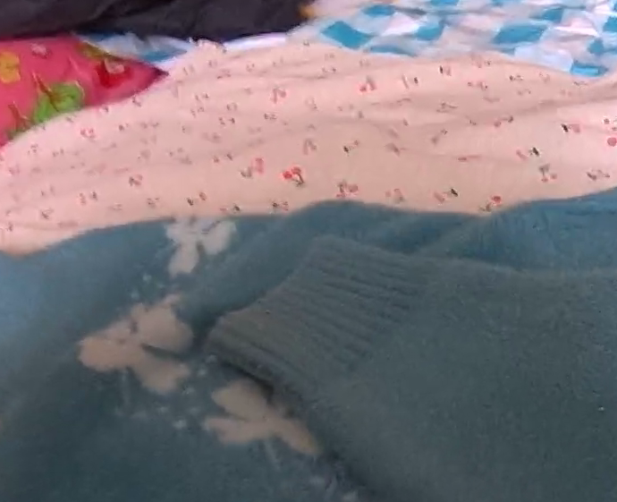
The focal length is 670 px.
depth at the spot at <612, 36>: 627mm
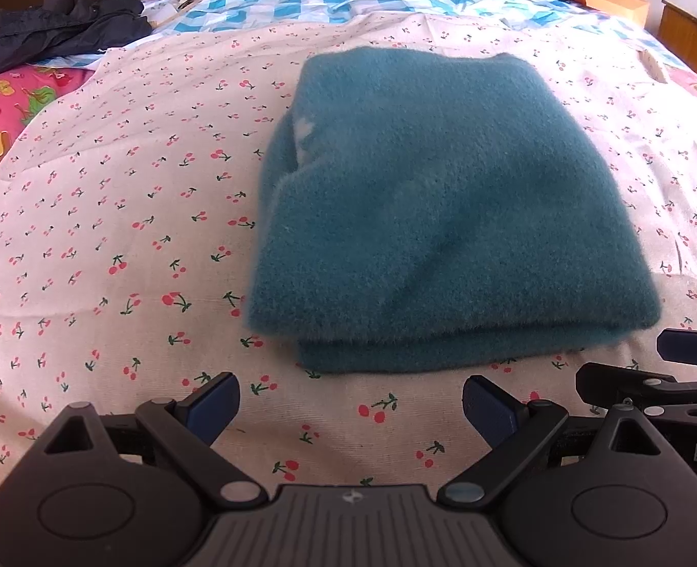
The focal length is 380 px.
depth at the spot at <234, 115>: 326mm
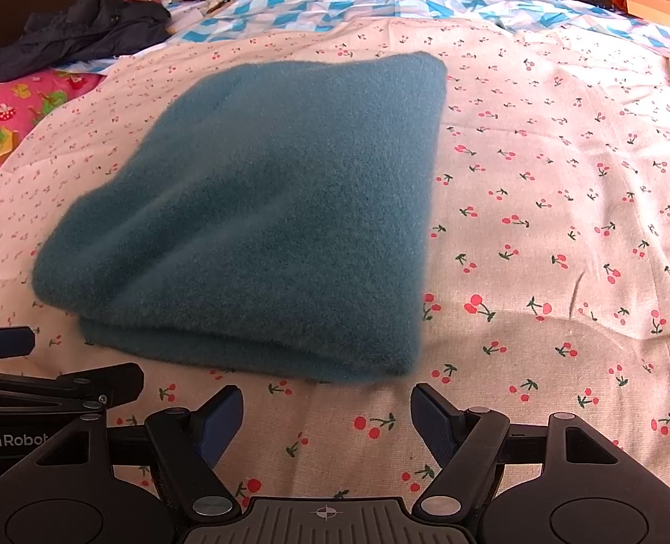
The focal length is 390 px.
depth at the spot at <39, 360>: 190mm
